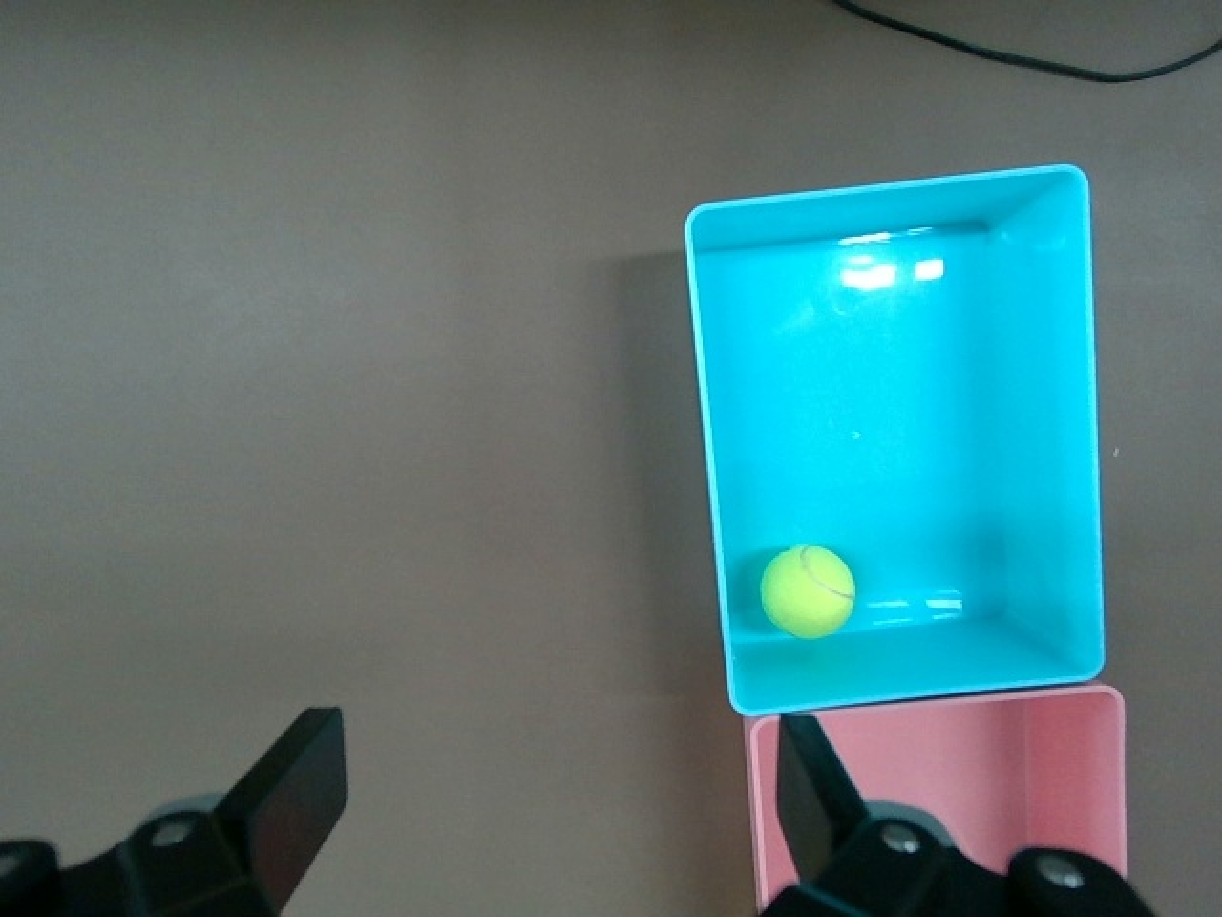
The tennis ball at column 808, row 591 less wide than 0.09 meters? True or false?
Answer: true
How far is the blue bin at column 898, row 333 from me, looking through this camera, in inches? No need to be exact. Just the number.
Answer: 21
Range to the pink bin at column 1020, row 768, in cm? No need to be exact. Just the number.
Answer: 58
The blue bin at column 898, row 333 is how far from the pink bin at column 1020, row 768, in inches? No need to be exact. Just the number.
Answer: 14
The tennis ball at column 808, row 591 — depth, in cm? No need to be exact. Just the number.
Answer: 51
